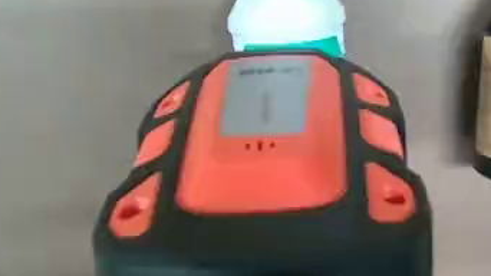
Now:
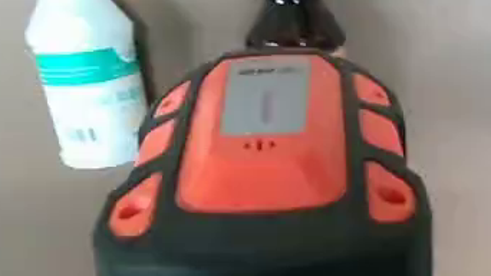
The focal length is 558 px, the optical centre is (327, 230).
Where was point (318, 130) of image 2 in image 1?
moved
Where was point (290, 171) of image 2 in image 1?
moved
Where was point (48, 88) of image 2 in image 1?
hidden
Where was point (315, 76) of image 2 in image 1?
moved
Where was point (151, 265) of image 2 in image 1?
on the gripper
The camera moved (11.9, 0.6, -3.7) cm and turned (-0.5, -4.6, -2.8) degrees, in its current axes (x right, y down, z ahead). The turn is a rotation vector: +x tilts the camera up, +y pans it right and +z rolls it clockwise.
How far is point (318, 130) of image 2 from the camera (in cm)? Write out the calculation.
In image 1: it moved, so can't triangulate
Depth ≈ 9.9 cm
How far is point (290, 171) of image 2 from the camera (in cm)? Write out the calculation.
In image 1: it moved, so can't triangulate
Depth ≈ 8.9 cm
